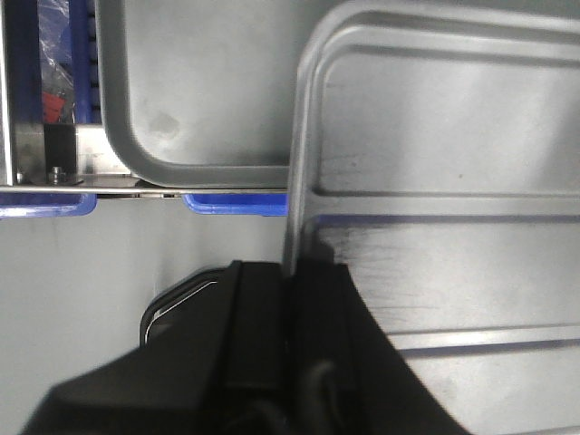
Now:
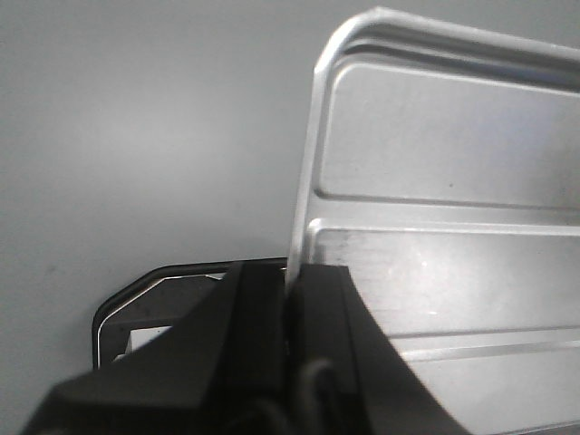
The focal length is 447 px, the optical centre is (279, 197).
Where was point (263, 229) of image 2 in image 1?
hidden
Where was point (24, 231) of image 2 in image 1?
[78, 232]
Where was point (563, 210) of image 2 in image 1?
out of view
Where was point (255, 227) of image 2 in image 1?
hidden
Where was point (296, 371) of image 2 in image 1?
on the gripper
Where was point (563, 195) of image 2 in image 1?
out of view
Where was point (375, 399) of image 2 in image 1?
on the gripper
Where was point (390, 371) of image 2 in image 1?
on the gripper
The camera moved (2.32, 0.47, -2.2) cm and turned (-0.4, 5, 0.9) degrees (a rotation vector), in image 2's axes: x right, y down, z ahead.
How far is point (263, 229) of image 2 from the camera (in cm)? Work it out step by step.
Same point in image 1: hidden, so can't triangulate
Estimated depth ≈ 105.6 cm
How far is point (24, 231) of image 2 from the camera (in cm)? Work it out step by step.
Same point in image 1: (78, 232)
Lens distortion: small
Without the rotation = (78, 232) rotated by (0.4, -5, -0.9) degrees = (30, 234)
Shift in x = 30 - 24 = 6 px, too small to triangulate
Estimated depth ≈ 95.7 cm
